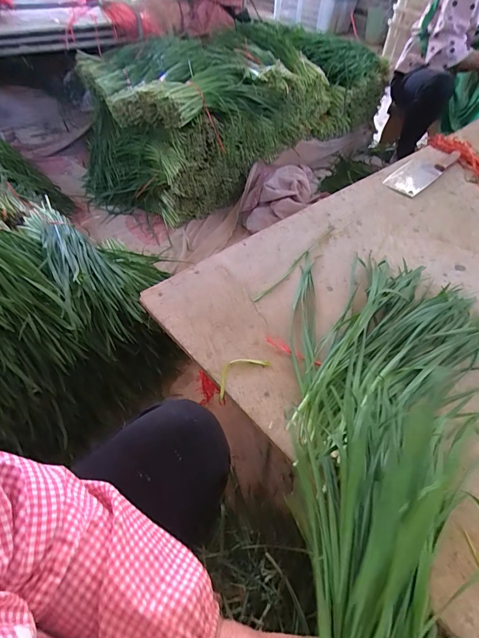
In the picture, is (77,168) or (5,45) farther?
(77,168)

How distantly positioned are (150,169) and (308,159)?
0.643m

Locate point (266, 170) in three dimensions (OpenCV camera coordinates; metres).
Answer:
(0.101, -0.564, 1.328)

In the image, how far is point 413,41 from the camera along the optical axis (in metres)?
1.396

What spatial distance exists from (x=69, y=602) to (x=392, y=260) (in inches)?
26.53

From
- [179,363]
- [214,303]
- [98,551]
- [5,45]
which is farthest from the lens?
[5,45]

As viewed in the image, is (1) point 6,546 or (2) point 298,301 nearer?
(1) point 6,546

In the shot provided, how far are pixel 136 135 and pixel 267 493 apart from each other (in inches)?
46.23

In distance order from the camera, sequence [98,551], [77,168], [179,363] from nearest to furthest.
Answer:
[98,551] → [179,363] → [77,168]

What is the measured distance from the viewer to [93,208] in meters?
1.345

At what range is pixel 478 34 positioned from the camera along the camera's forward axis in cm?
126.6

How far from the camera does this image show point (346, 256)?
0.673 meters

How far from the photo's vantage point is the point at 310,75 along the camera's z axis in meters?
1.192

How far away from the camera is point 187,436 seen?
391 mm

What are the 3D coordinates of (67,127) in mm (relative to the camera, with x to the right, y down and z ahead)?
(-764, -852, 1562)

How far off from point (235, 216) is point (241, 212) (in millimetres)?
31

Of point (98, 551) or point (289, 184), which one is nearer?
point (98, 551)

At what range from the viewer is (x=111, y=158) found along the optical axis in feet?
4.207

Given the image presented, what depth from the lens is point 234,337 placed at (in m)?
0.536

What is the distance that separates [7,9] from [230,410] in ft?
4.667

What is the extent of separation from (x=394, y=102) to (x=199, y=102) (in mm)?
1039

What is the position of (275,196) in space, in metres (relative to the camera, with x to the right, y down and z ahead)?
(0.128, -0.445, 1.269)

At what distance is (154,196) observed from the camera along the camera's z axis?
4.226 ft
